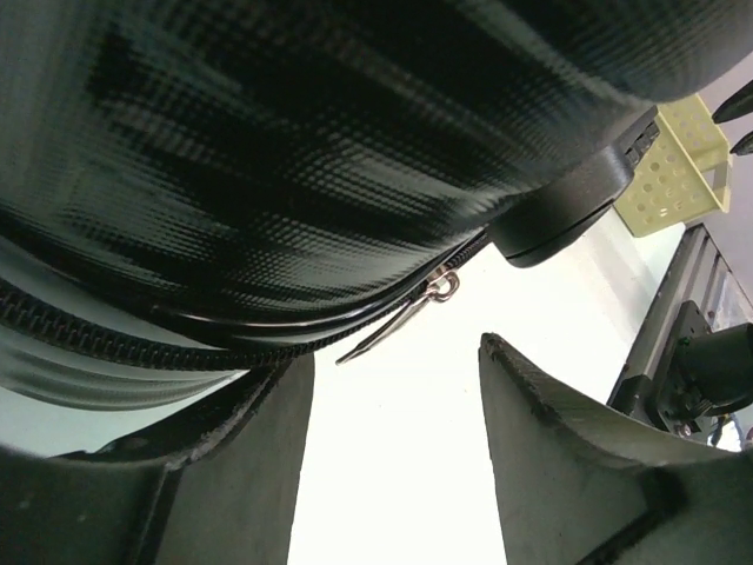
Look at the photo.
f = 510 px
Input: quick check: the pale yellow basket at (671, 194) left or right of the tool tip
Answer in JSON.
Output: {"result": "right"}
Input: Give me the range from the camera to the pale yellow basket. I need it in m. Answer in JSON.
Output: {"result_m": 0.477}
